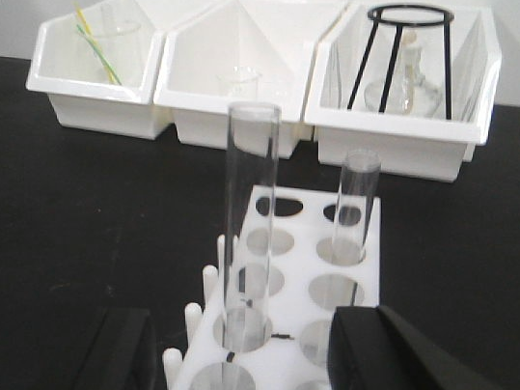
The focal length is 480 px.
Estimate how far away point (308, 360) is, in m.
0.175
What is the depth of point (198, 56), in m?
0.545
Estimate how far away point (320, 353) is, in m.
0.178
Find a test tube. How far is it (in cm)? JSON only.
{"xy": [254, 122], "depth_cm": 15.3}
